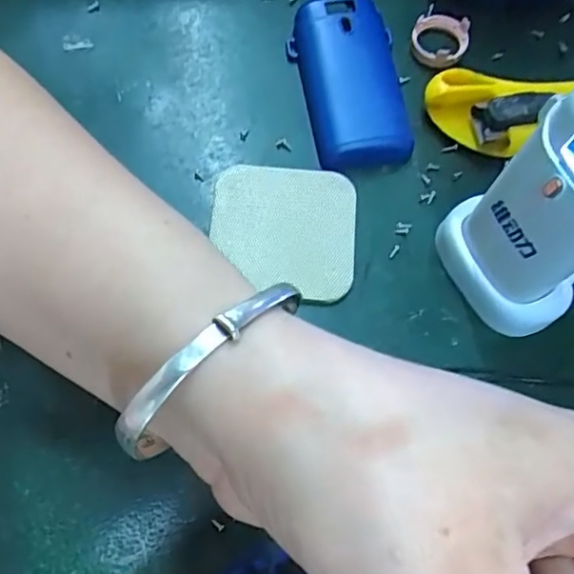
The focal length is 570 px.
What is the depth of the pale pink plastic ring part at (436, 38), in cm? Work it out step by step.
Opposite edges: (410, 41), (469, 41)
Physical size ≈ 3.0 cm
Size in the image = 469 - 410 = 59 px
Distance from the camera = focal length · physical size / size in the image = 570 · 3.0 / 59 = 29.0 cm
